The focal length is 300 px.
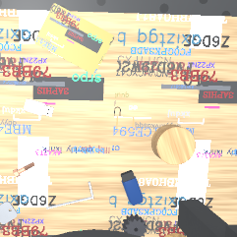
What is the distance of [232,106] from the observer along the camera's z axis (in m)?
0.431

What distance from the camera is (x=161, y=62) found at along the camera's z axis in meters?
0.402

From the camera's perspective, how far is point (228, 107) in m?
0.430

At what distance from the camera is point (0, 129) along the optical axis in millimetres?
367

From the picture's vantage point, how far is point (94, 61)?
0.381m

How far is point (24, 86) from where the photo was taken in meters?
0.366

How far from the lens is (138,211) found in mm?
424

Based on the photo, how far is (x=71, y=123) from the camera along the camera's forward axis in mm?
386

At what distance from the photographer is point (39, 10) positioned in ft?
1.182
